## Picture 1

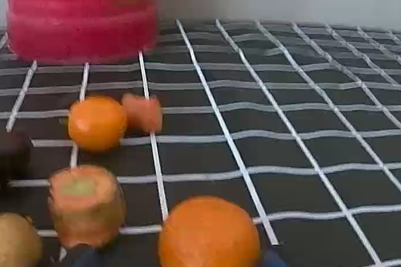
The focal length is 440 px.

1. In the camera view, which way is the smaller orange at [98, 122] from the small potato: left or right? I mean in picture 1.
right
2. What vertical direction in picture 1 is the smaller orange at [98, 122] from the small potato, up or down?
up
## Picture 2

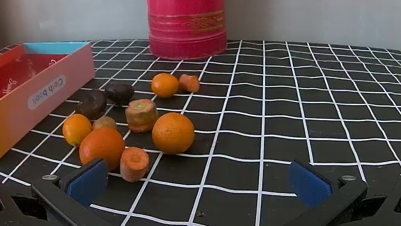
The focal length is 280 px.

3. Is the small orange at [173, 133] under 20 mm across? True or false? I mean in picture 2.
False
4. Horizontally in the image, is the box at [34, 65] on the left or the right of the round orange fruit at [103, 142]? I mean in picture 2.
left
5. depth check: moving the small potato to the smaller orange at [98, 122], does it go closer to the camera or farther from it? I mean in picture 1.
farther
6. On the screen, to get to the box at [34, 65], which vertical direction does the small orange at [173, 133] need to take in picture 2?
up
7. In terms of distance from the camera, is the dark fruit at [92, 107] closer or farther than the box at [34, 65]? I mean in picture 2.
closer
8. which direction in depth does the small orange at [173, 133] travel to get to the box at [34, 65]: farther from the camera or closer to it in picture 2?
farther
